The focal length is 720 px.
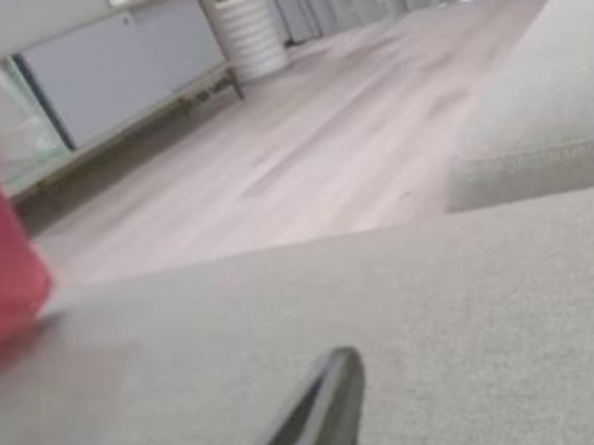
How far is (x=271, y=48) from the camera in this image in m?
3.711

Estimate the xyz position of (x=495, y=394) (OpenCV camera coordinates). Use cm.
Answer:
(6.5, 5.7, 23.0)

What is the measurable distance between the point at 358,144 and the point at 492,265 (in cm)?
176.6

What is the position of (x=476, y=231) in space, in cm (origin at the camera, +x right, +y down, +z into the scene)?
(9.2, 0.4, 37.0)

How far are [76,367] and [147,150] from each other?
275.2 centimetres

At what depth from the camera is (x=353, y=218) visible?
5.140 feet

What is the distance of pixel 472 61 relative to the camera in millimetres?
2439

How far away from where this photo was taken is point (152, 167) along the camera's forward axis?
2.837m

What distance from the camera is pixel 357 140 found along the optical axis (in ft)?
6.903

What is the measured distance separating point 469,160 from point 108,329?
323 mm

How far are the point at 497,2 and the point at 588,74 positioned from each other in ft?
9.639

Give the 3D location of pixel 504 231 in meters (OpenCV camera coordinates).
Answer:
(0.103, 0.003, 0.353)

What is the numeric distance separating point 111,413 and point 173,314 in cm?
8.9

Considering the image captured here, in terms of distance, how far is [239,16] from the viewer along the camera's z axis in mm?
3579

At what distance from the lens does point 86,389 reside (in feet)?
1.254

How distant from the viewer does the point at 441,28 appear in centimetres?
320.6

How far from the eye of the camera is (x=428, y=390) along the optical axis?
0.248 metres

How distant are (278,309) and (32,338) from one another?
19.1 cm
